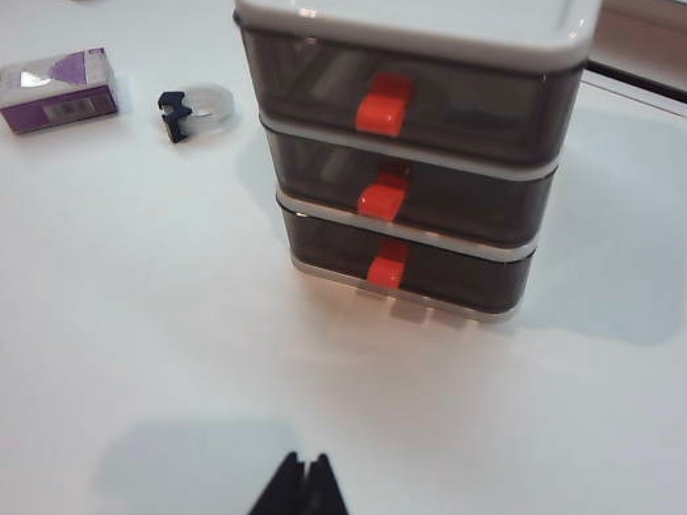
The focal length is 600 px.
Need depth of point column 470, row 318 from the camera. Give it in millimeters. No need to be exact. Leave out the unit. 308
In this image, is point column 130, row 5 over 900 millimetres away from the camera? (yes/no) no
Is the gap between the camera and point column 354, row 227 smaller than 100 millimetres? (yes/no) no
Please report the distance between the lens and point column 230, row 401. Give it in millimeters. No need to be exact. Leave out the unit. 288
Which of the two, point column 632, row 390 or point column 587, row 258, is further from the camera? point column 587, row 258
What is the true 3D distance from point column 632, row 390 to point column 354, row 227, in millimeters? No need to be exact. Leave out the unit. 151
